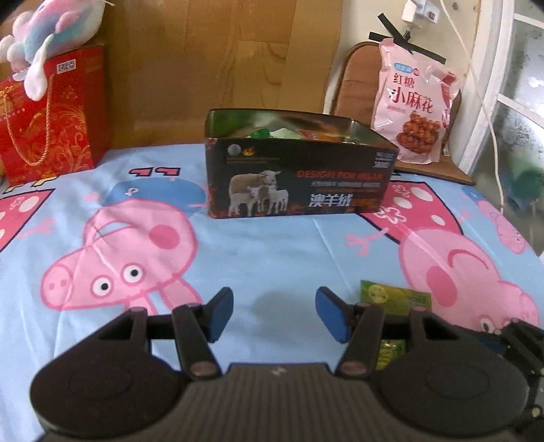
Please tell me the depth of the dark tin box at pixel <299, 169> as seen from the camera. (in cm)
That's 23.3 centimetres.

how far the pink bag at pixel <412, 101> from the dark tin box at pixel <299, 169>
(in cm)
The distance is about 32.0 centimetres.

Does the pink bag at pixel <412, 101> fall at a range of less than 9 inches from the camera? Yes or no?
no

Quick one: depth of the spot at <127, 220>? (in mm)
The camera is 228 millimetres from the spot at <127, 220>.

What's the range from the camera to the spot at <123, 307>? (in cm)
It's roughly 15.8 centimetres from the lens.

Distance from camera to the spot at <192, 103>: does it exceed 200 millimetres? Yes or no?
yes

